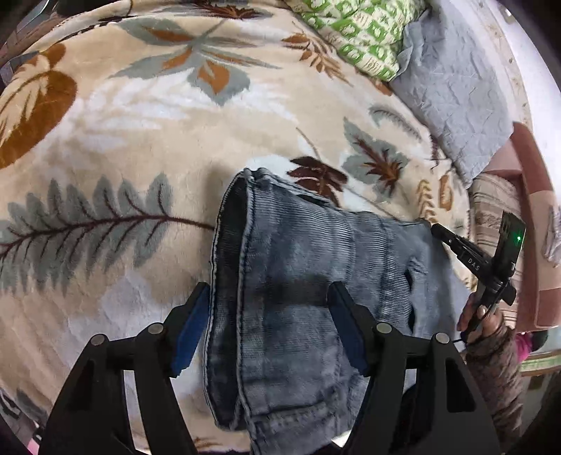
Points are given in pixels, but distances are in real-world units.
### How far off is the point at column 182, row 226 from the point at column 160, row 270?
3 cm

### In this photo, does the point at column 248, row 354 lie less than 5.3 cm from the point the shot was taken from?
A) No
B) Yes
A

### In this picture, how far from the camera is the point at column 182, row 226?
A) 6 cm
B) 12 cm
B

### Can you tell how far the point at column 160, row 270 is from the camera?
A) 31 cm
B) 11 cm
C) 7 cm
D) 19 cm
B

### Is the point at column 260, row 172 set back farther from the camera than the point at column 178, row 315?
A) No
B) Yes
B

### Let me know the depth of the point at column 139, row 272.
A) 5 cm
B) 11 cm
B

